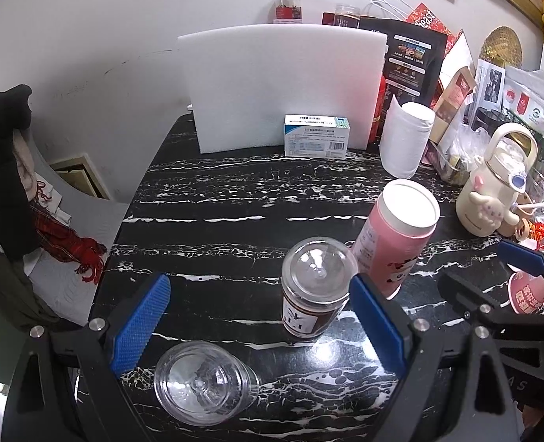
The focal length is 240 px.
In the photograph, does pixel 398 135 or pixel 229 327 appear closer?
pixel 229 327

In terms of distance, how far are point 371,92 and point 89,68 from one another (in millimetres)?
803

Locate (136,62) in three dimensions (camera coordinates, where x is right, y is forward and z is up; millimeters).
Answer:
(-389, 501, 450)

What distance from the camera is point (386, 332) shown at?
3.10 inches

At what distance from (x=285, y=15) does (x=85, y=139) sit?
813mm

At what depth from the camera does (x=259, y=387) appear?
0.22 metres

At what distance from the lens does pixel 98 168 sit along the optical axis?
78.7 centimetres

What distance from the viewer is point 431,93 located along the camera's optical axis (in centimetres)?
35.5

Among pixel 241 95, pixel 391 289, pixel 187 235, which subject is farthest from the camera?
pixel 241 95

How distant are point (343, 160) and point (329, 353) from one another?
359mm

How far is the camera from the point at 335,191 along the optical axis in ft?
1.33

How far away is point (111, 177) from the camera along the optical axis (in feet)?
2.71

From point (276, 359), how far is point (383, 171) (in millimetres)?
386

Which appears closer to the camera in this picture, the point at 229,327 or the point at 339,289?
the point at 339,289

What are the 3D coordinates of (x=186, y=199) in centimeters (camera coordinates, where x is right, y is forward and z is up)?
(-15.0, 40.4, 3.6)

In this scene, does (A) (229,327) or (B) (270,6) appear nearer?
(A) (229,327)

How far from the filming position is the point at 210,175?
17.52 inches

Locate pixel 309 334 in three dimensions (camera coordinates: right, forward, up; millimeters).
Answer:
(40, 234, -120)

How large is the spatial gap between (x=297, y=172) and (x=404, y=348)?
397 mm

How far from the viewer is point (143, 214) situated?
38.5cm

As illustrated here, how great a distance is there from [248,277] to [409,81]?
0.48m

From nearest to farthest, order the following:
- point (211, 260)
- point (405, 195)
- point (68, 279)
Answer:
1. point (405, 195)
2. point (211, 260)
3. point (68, 279)

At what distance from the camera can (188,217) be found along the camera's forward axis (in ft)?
1.24
